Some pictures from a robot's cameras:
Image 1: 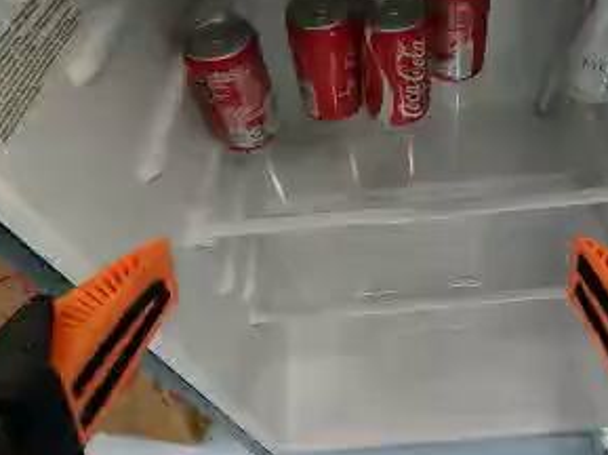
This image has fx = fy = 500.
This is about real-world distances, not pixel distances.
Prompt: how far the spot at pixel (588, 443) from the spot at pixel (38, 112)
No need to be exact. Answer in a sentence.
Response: The distance is about 0.67 m.

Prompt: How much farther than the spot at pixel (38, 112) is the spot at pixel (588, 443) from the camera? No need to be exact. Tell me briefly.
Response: By about 0.37 m.

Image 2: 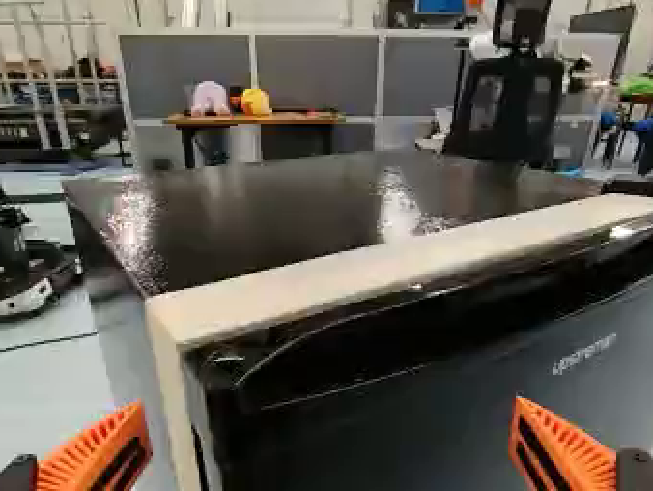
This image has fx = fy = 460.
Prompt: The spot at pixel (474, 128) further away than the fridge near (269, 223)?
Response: yes

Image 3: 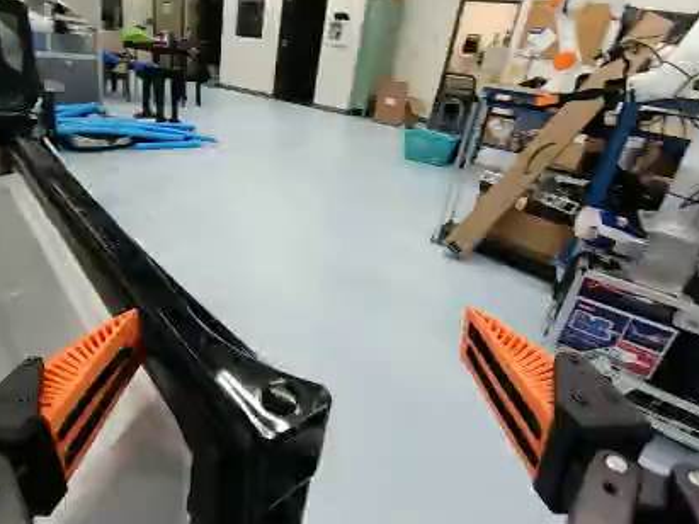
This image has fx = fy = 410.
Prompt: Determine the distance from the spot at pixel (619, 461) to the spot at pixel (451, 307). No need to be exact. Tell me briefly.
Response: Estimated: 1.80 m.

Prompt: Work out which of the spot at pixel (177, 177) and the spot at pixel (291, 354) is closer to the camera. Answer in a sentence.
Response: The spot at pixel (291, 354) is in front.

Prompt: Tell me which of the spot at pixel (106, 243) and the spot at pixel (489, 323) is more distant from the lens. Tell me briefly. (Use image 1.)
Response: The spot at pixel (489, 323).

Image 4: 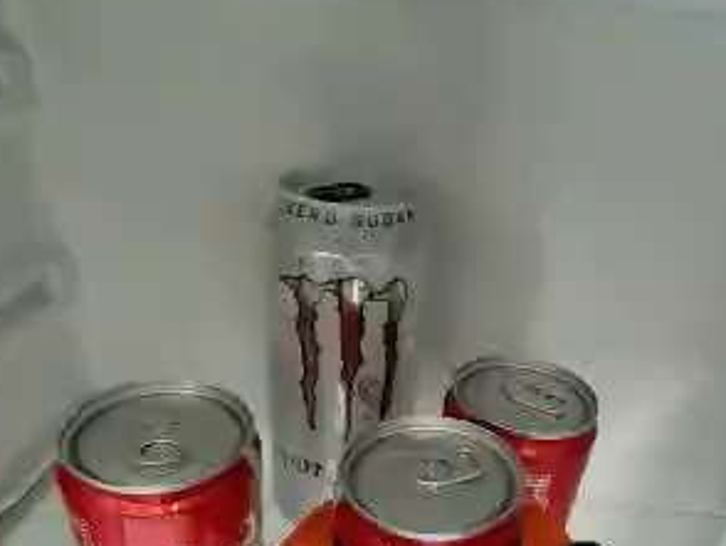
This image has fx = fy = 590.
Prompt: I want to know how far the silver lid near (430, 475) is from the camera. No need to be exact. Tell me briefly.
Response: Roughly 0.14 m.

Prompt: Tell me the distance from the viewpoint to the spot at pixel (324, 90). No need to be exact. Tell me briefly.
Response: Depth: 0.28 m.

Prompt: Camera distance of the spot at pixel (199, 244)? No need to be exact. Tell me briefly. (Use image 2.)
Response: Roughly 0.27 m from the viewpoint.

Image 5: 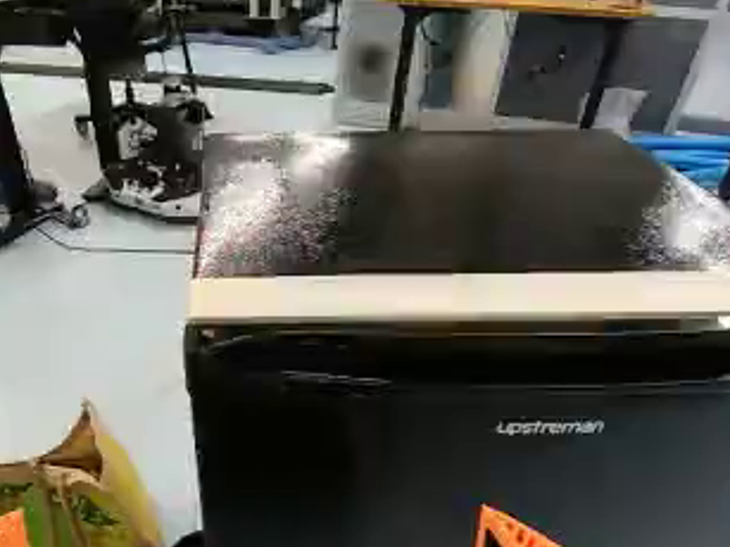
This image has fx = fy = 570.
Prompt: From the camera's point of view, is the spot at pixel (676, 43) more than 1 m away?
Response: yes

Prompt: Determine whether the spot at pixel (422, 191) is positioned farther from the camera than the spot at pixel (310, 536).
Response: yes

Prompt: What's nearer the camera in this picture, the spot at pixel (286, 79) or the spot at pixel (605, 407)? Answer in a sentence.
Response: I'd say the spot at pixel (605, 407).

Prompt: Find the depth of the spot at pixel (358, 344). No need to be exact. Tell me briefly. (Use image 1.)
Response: Somewhere near 0.71 m.

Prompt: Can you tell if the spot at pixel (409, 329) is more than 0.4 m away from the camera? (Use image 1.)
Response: yes

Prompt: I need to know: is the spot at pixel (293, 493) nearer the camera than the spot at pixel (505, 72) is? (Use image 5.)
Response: yes

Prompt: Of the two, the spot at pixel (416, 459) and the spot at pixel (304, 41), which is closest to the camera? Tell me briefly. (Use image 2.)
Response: Looks like the spot at pixel (416, 459).

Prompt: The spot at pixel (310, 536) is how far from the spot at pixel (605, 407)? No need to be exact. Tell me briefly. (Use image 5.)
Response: Around 0.22 m, point to point.

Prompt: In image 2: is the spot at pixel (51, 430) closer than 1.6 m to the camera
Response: yes

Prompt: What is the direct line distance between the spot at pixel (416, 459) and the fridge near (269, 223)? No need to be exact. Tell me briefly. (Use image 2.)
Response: Approximately 0.18 m.

